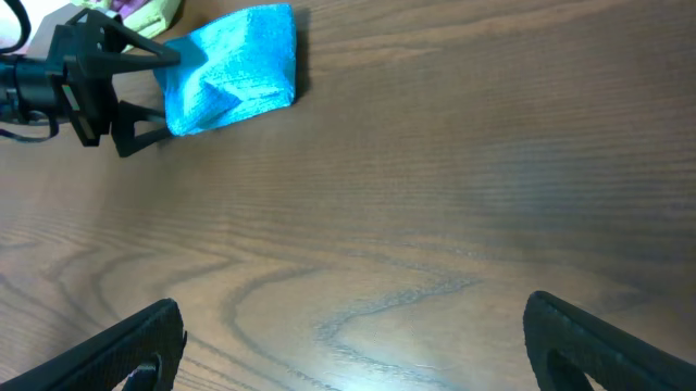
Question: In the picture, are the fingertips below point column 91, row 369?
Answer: no

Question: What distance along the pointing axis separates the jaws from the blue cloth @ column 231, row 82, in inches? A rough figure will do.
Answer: 10 inches

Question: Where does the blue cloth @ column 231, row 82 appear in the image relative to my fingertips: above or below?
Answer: above

